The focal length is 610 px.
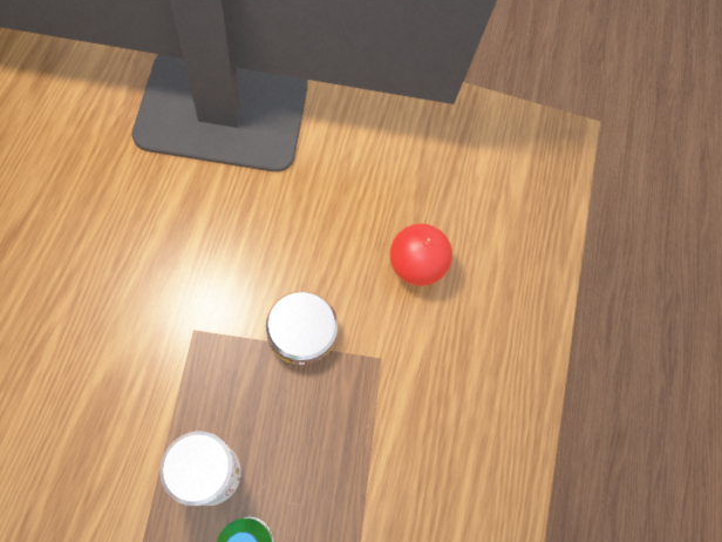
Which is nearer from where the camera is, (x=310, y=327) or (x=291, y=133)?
(x=310, y=327)

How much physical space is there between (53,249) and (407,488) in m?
0.52

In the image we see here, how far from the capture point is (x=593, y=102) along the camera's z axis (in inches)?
83.88

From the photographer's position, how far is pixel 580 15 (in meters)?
2.27

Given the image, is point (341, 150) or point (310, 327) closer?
point (310, 327)

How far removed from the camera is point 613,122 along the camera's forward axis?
2109mm

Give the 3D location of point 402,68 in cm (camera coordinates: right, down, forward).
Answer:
(4.9, -24.1, 72.2)

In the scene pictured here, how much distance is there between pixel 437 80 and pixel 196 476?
516mm

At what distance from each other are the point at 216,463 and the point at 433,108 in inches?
22.90

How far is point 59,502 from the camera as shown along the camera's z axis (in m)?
0.65

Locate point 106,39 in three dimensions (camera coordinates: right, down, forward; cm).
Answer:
(-31.0, -28.2, 73.6)

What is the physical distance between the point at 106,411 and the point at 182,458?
17.6cm

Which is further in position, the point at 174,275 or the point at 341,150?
the point at 341,150

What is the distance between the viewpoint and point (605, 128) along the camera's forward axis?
2096mm

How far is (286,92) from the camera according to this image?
862 mm

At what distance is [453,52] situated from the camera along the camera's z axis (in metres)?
0.69

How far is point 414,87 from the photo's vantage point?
2.463ft
